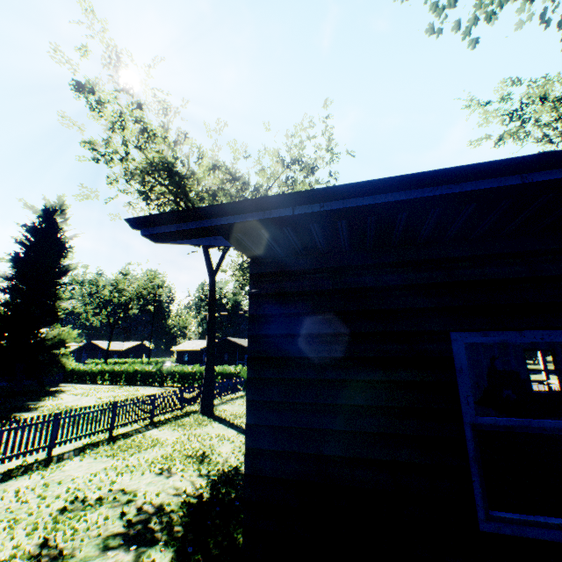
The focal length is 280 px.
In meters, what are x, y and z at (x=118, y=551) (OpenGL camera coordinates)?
(-2.86, -4.76, -4.95)

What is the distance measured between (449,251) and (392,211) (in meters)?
1.26

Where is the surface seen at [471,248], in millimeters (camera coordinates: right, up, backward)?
(1911, 322, -2824)

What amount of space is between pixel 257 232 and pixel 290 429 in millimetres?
2026

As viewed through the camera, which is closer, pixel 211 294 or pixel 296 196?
pixel 296 196

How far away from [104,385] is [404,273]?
36788 millimetres

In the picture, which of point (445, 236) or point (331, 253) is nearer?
point (445, 236)

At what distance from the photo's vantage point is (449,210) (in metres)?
2.29

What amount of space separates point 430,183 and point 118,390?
3234 centimetres

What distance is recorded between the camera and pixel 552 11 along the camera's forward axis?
26.2ft

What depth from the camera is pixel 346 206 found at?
6.51 feet

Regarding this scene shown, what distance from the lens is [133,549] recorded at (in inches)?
197

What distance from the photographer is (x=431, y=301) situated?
9.21 ft

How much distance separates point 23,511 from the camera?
20.4ft

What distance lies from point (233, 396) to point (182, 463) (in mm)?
14592

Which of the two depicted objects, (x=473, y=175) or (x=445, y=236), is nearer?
(x=473, y=175)

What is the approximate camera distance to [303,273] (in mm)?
3248

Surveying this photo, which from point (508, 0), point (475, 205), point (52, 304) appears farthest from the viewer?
point (52, 304)

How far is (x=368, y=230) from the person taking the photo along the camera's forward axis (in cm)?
266

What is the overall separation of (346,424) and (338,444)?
0.20m

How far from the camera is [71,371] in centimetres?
3522

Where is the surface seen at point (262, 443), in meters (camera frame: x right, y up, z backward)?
(-0.19, -1.69, -2.92)

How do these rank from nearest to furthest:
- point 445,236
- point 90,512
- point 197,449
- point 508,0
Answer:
1. point 445,236
2. point 90,512
3. point 508,0
4. point 197,449
